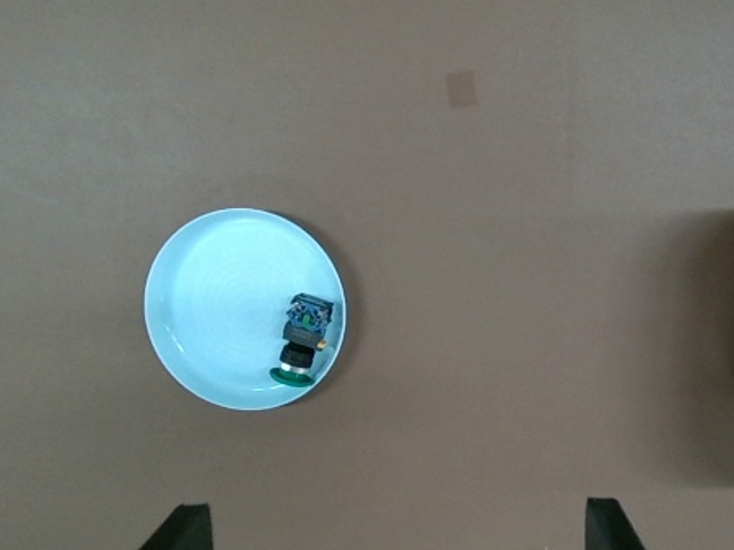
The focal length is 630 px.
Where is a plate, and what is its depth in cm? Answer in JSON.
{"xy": [210, 316], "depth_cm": 58.4}
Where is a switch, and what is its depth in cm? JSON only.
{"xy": [306, 339], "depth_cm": 55.0}
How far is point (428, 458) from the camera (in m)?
0.59
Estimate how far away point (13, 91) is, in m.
0.57
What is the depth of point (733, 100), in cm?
53.6
